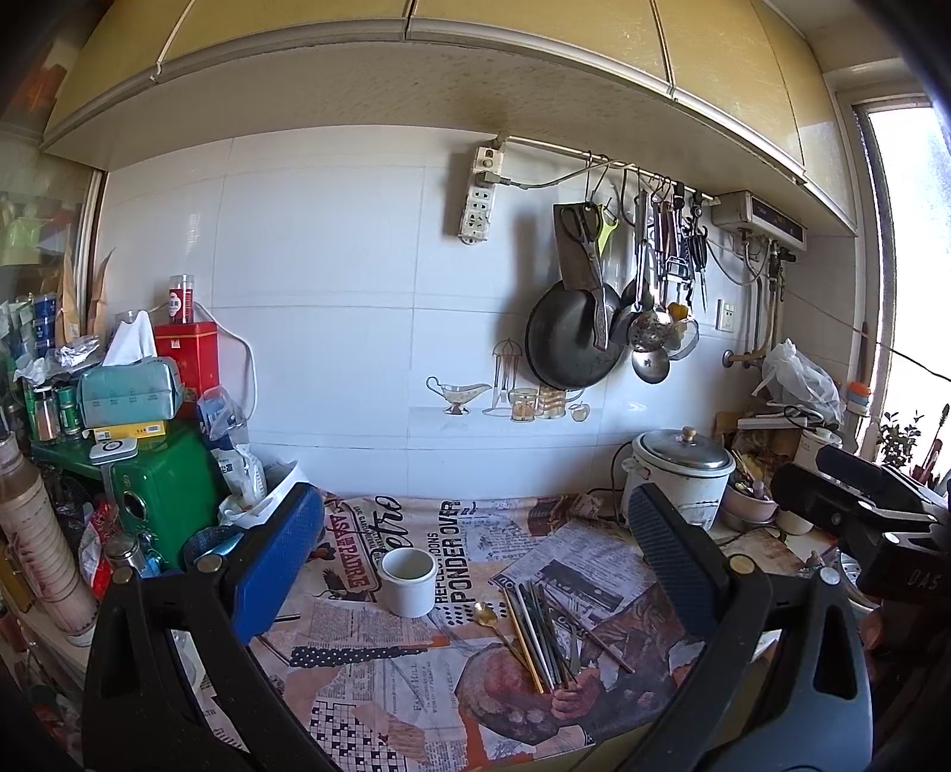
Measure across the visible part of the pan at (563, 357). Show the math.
Actual span ≈ 15.2 cm
Opposite edges: (527, 361), (593, 323)
Span in pixels = √((593 − 527)² + (361 − 323)²) = 76 px
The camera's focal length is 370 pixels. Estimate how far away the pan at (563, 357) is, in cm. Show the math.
Distance from the camera = focal length × actual span ÷ span in pixels = 370 × 15.2 ÷ 76 = 74.0 cm
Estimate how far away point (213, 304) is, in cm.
61.0
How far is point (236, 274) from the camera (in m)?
0.61
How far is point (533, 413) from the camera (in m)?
0.80
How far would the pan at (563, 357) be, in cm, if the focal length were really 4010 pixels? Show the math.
Distance from the camera = focal length × actual span ÷ span in pixels = 4010 × 15.2 ÷ 76 = 802.0 cm
